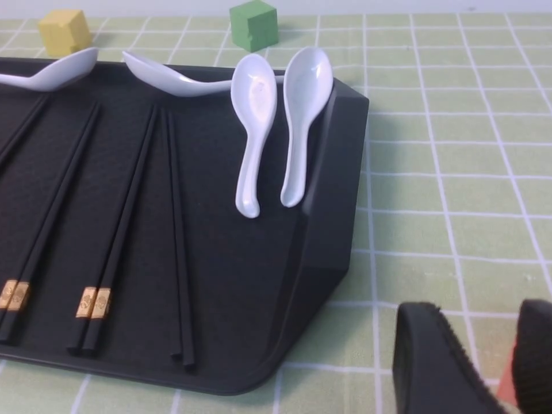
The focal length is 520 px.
Operator: Which is closer to where the photo was taken from, the spot at pixel 423,218 or the spot at pixel 160,333? Tell me briefly.
Robot: The spot at pixel 160,333 sits closer.
Operator: Compute the depth of the spot at pixel 278,117 in camera coordinates. Tell me briefly.
Robot: I'd say 17.1 inches.
Operator: Compute the norm of the vector from the spot at pixel 261,238 to the spot at pixel 423,218. Tell me briefly.
Robot: Roughly 4.2 inches in a straight line.
Operator: Is the spot at pixel 92,186 farther from the camera than the spot at pixel 261,238?
Robot: Yes.
Operator: Work out how far the spot at pixel 351,293 is from the camera's viewpoint. Tell me briefly.
Robot: The spot at pixel 351,293 sits about 11.7 inches away.
